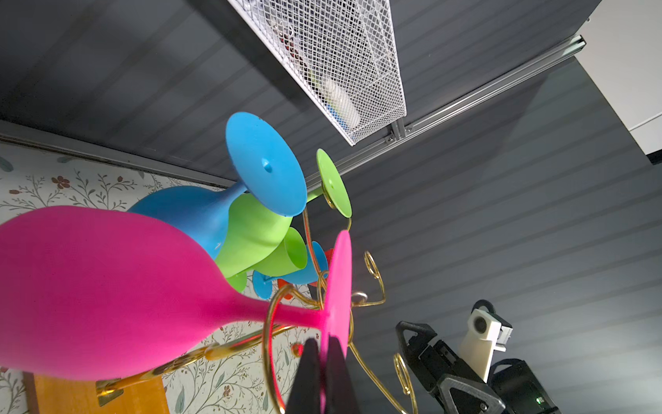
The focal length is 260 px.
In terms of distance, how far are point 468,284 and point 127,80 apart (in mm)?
867

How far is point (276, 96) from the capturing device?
0.487m

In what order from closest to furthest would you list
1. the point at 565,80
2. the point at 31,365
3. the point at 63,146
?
the point at 31,365 < the point at 63,146 < the point at 565,80

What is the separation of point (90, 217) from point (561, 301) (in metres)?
0.923

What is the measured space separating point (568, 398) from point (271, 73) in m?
0.966

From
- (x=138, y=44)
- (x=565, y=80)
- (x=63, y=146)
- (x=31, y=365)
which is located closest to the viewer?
(x=31, y=365)

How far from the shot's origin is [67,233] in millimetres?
111

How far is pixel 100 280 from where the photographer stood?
0.106 m

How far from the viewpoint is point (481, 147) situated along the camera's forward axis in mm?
781

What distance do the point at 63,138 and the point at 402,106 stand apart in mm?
514

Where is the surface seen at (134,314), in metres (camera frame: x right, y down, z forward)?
(-0.083, 0.042, 0.108)

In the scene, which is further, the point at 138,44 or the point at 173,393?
the point at 173,393

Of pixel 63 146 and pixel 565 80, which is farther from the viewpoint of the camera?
pixel 565 80

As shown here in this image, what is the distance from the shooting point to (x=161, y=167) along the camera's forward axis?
50.5 centimetres

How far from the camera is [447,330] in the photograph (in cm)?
77.2

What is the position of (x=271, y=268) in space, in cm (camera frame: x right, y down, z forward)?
(-11.7, 11.1, 51.2)

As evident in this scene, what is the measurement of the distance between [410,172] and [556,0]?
46.0 cm

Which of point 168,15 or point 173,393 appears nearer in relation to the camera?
point 168,15

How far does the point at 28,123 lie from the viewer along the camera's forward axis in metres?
0.345

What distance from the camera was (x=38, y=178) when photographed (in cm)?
32.1

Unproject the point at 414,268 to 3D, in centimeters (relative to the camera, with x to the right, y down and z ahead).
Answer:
(25.4, 17.6, 81.6)

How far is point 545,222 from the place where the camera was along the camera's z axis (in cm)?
71.5

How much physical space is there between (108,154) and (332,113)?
0.383 meters
